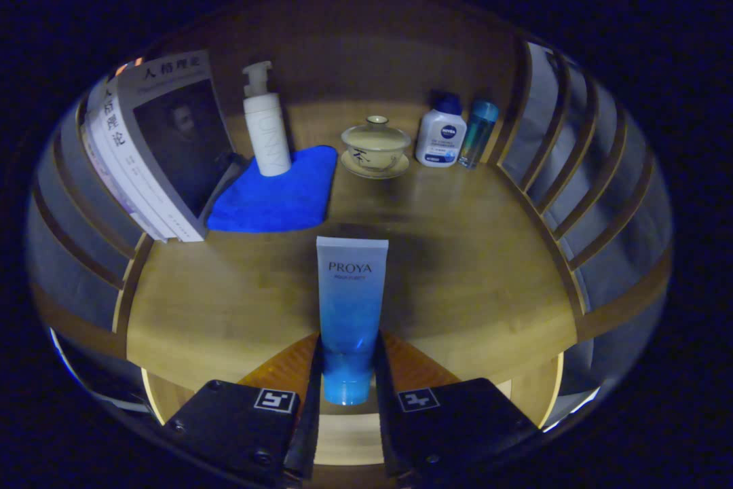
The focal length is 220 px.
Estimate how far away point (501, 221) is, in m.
0.217
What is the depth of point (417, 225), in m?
0.212
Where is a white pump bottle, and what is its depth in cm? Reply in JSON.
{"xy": [262, 114], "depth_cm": 18.3}
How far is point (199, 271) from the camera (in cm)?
17.9
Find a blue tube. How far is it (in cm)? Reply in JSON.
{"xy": [350, 257], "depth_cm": 10.5}
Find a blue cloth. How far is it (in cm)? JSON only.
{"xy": [269, 204], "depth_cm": 20.6}
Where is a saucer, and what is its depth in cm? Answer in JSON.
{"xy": [402, 165], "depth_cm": 24.7}
